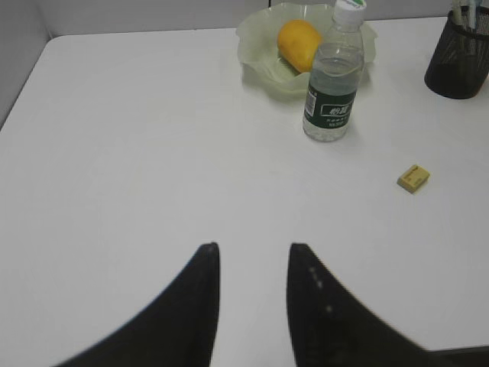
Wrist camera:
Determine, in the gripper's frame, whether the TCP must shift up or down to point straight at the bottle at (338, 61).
Up
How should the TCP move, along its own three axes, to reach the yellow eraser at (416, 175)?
195 mm right, 87 mm down and 309 mm forward
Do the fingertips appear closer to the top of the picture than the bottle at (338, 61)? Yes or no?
No
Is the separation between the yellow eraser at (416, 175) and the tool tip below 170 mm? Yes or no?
No
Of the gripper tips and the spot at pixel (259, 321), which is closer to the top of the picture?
The gripper tips
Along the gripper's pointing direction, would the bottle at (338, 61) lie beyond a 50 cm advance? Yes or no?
No
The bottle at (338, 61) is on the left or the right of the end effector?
Right
